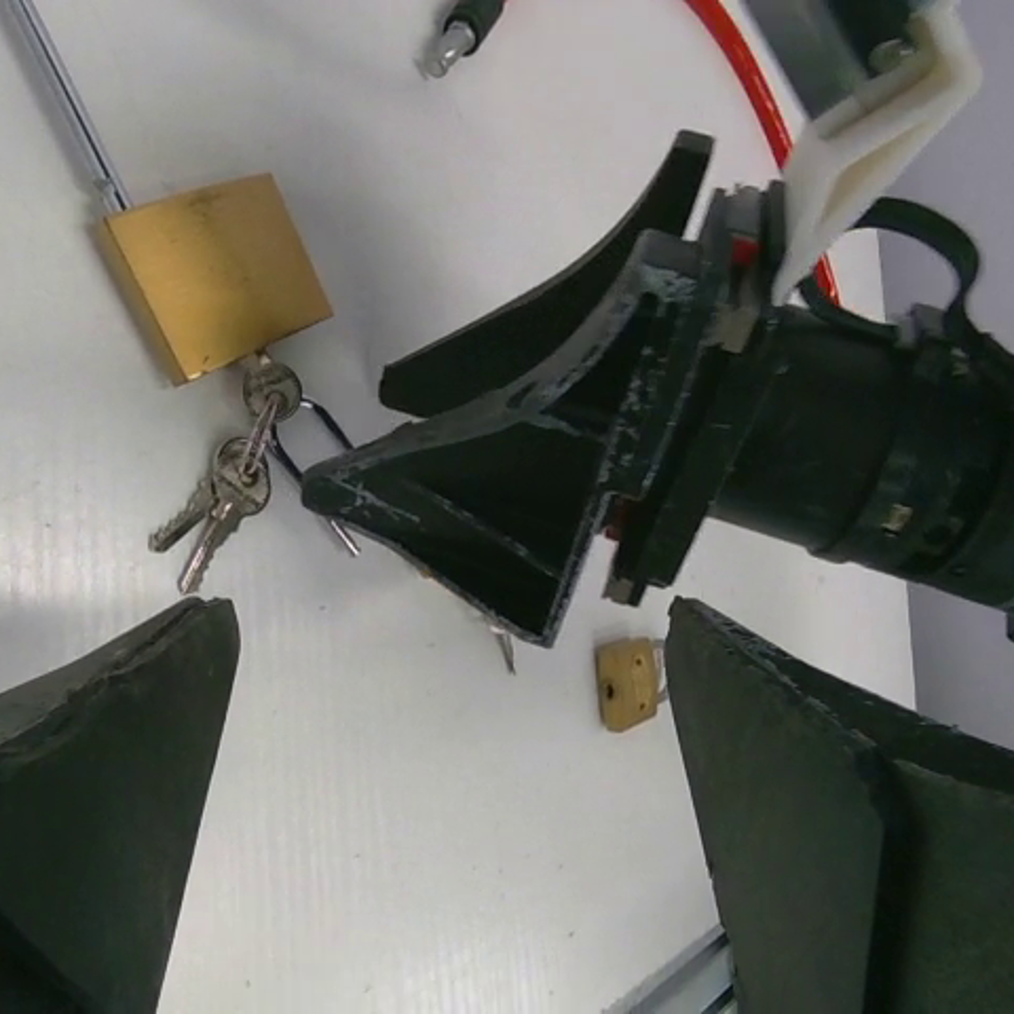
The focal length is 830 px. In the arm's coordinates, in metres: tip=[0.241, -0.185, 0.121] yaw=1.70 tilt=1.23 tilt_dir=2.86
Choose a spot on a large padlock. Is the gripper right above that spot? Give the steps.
Large padlock: at (214, 271)
Going straight down, the gripper lands at: (159, 626)
Gap right in the picture ≈ -0.001 m
Gap up in the picture ≈ 0.093 m
Picture right, in the arm's axes = (cos(yaw), sin(yaw)) = (cos(1.70), sin(1.70)) = (-0.129, 0.992)
Picture up, in the arm's axes = (-sin(yaw), cos(yaw)) = (-0.992, -0.129)
Move = gap right × picture right + gap up × picture up = -0.001 × (-0.129, 0.992) + 0.093 × (-0.992, -0.129) = (-0.092, -0.013) m
New position = tip + move = (0.241, -0.185) + (-0.092, -0.013) = (0.149, -0.198) m
Length of the move = √((-0.092)² + (-0.013)²) = 0.093 m
Lined up (within 0.02 m)? 0.093 ≥ 0.02, so no
